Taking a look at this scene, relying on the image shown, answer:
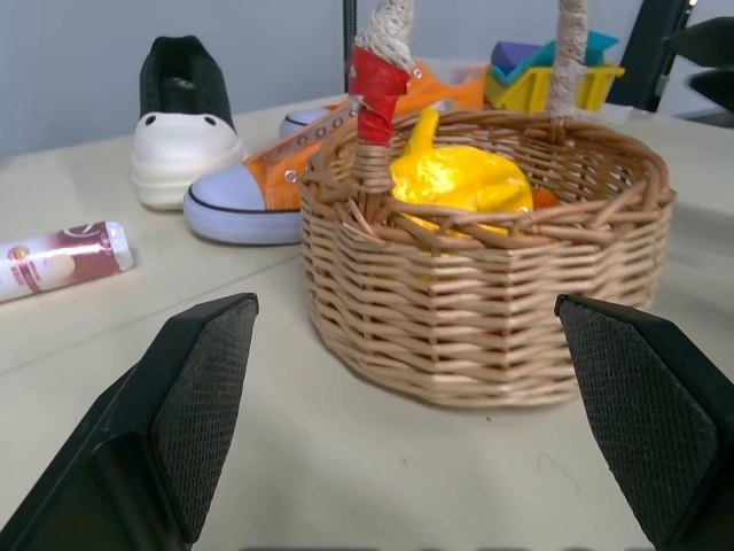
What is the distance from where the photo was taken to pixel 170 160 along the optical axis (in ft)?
1.204

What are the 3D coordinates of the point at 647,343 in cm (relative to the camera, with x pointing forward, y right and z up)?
(7.1, 4.4, -1.0)

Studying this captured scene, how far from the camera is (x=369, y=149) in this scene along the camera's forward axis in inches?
6.75

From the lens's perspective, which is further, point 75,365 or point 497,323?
point 75,365

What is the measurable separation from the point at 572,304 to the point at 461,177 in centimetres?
13.2

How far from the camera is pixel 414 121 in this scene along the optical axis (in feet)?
1.014

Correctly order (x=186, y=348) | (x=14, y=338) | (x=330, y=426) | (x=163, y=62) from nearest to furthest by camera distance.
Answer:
(x=186, y=348) → (x=330, y=426) → (x=14, y=338) → (x=163, y=62)

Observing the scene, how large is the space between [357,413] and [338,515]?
51mm

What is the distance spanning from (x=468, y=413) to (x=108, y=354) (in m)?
0.196

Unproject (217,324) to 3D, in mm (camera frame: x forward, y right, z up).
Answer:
(79, -26, -8)

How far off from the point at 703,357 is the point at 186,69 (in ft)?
1.719

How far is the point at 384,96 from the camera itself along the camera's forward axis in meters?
0.164

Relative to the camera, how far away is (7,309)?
278 mm

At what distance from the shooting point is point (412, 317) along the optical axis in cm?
19.5

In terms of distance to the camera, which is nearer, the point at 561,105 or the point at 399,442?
the point at 399,442

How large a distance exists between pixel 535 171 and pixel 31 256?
33.1 centimetres

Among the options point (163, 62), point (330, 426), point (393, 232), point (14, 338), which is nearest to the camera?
point (393, 232)

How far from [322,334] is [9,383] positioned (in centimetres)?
16.2

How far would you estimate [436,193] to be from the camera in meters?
0.211

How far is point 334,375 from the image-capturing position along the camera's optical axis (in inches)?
9.35

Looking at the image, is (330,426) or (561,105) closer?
(330,426)

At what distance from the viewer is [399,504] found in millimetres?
180

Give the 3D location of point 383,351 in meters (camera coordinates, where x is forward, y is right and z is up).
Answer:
(0.211, 0.007, -0.034)
